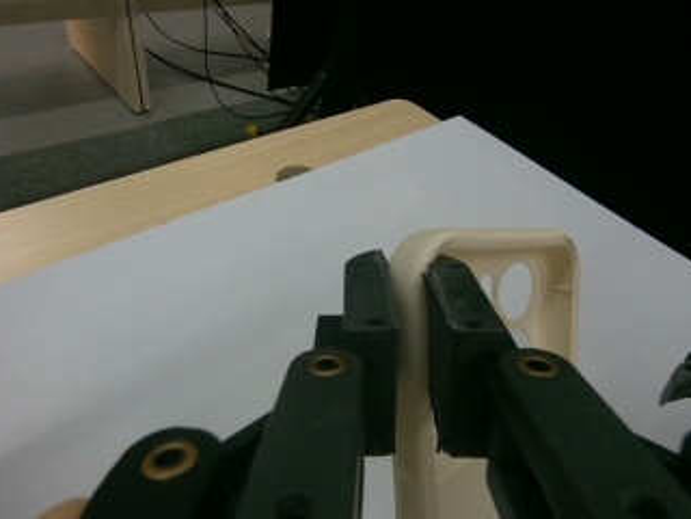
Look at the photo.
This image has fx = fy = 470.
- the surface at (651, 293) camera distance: 42.4 centimeters.
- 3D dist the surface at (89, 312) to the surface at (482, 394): 31.0 centimeters.
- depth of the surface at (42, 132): 154.2 centimeters.
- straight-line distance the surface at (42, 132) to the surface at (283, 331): 159.5 centimeters.
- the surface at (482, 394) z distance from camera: 7.7 centimeters.
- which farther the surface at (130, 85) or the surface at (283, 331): The surface at (130, 85).
